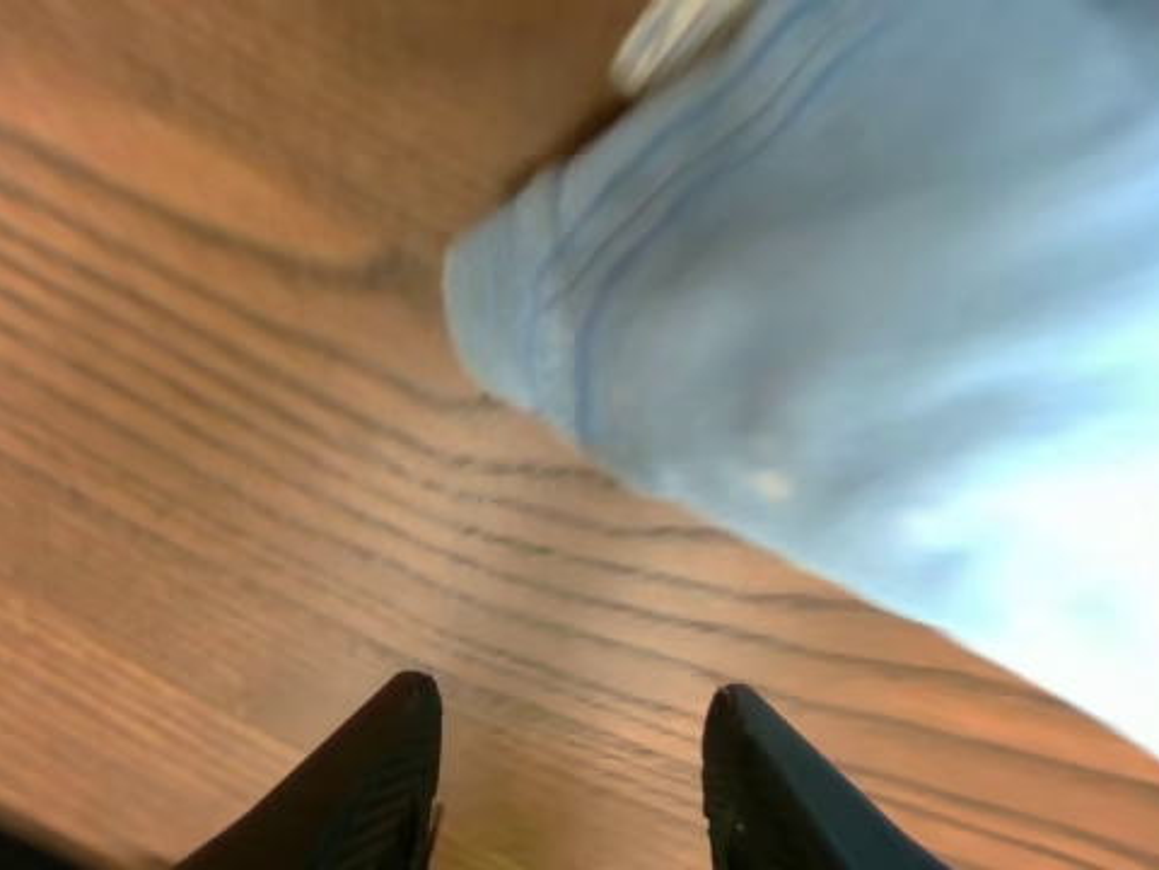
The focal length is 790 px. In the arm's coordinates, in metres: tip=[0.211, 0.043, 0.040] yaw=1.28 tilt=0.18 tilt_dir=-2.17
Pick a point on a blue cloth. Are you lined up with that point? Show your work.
Blue cloth: pixel (916, 300)
Going straight down, the gripper lands at: (622, 515)
Error right in the picture ≈ 0.043 m
Error up in the picture ≈ 0.041 m
Picture right, in the arm's axes = (cos(yaw), sin(yaw)) = (cos(1.28), sin(1.28)) = (0.287, 0.958)
Picture up, in the arm's axes = (-sin(yaw), cos(yaw)) = (-0.958, 0.287)
Move = error right · picture right + error up · picture up = 0.043 · (0.287, 0.958) + 0.041 · (-0.958, 0.287) = (-0.027, 0.053) m
New position = tip + move = (0.211, 0.043) + (-0.027, 0.053) = (0.184, 0.096) m
Length of the move = √((-0.027)² + 0.053²) = 0.059 m
Lined up (within 0.02 m)? 0.059 ≥ 0.02, so no
